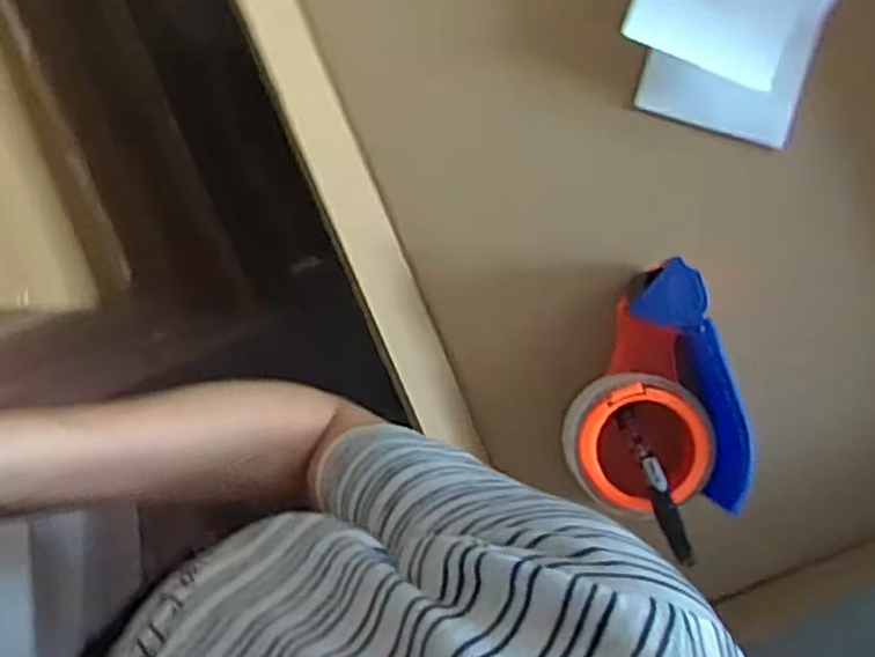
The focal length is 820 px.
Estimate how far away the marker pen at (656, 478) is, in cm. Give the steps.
Opposite edges: (625, 409), (690, 566)
Physical size parallel to the image plane ~ 9.9 cm
Size in pixels = sqrt((690 - 625)**2 + (566 - 409)**2) = 170 px
Depth = focal length * physical size / size in pixels = 820 * 9.9 / 170 = 47.8 cm
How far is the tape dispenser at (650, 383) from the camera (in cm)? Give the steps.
Opposite edges: (651, 267), (651, 515)
Physical size parallel to the image plane ~ 15.3 cm
Size in pixels = 515 - 267 = 248 px
Depth = focal length * physical size / size in pixels = 820 * 15.3 / 248 = 50.6 cm
